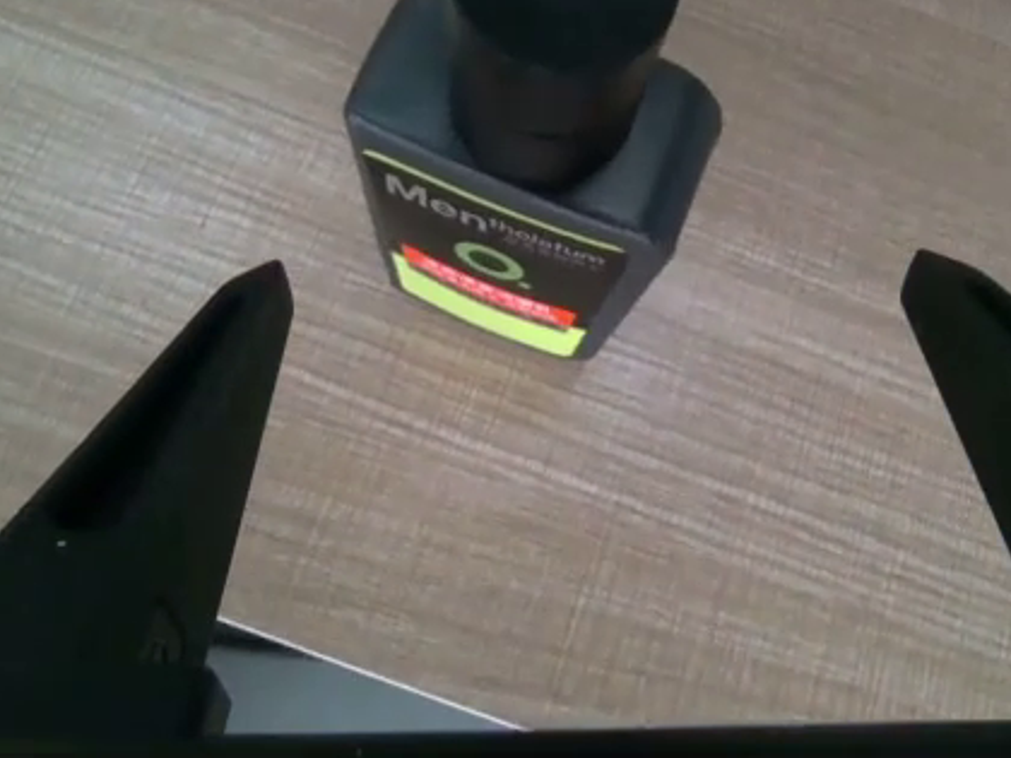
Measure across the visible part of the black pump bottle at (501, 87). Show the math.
Real size ≈ 6.1 cm
Edges: (380, 32), (700, 179)
Size in the image = sqrt((700 - 380)^2 + (179 - 32)^2) = 352 px
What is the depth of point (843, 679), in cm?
21.3
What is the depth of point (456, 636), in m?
0.208
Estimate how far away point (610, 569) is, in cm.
21.6
